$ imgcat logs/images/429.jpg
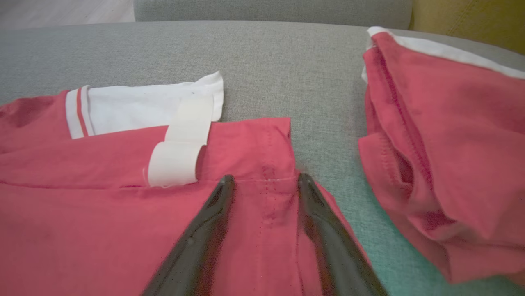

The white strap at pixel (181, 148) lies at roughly eleven centimetres from the camera.
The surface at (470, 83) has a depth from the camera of eleven centimetres.
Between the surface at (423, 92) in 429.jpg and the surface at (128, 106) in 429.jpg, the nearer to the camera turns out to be the surface at (423, 92) in 429.jpg.
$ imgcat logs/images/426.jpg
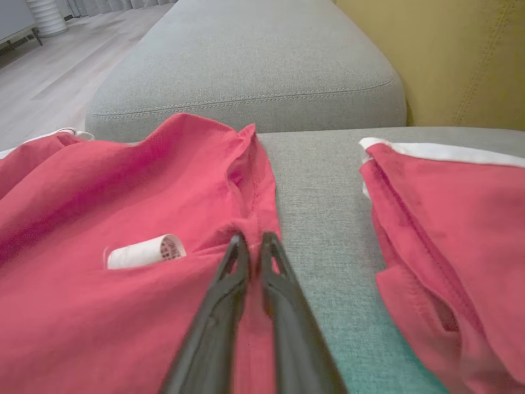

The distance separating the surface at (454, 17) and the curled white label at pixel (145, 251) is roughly forty-six centimetres.
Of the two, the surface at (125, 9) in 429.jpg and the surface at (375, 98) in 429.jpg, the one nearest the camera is the surface at (375, 98) in 429.jpg.
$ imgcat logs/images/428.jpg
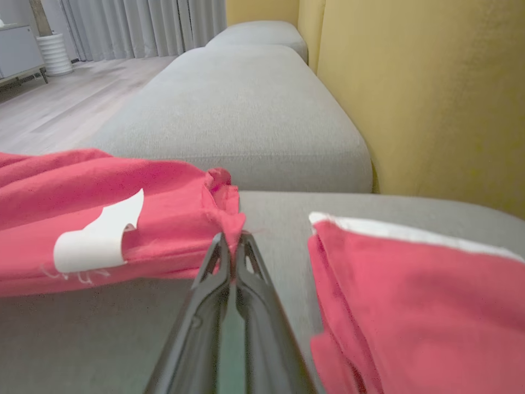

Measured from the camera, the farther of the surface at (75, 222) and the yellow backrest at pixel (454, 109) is the yellow backrest at pixel (454, 109).
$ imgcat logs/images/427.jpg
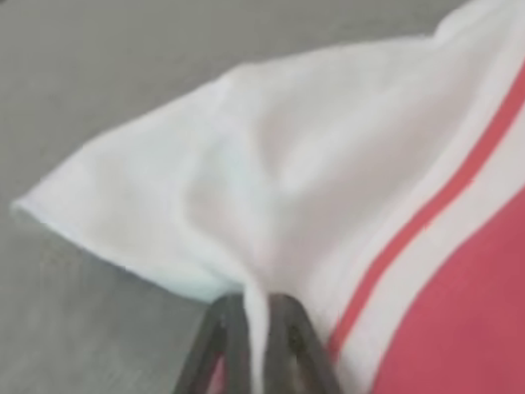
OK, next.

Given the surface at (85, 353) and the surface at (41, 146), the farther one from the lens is the surface at (41, 146).
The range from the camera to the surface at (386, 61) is sixteen centimetres.
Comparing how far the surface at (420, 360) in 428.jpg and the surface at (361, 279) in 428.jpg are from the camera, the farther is the surface at (361, 279) in 428.jpg.
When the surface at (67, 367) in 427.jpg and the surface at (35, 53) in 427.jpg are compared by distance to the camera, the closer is the surface at (67, 367) in 427.jpg.
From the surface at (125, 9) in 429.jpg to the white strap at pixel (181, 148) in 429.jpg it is one hundred thirty-four centimetres.
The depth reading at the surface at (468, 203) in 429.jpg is eight centimetres.
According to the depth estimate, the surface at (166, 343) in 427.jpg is thirteen centimetres from the camera.
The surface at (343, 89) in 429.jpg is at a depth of seventeen centimetres.
